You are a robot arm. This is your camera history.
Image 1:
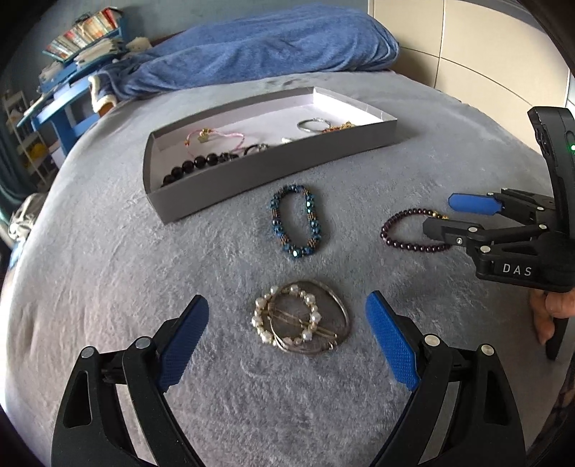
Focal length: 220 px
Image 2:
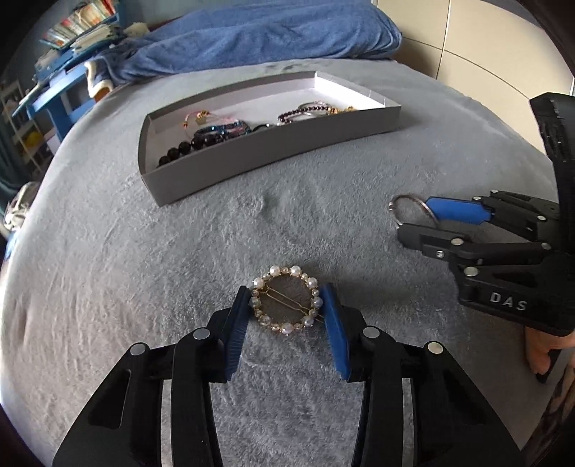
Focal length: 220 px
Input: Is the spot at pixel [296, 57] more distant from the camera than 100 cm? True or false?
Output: False
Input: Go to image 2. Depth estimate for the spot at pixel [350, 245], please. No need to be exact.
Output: 14 cm
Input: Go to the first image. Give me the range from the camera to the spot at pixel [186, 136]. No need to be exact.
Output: 28 cm
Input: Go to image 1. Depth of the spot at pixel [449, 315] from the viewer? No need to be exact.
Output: 11 cm
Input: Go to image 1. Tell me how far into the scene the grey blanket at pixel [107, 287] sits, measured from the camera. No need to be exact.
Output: 13 cm
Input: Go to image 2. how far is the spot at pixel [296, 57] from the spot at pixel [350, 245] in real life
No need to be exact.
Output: 88 cm
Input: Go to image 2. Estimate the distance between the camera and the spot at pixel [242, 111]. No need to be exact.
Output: 27 cm
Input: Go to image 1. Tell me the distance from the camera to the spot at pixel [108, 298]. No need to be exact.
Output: 13 cm
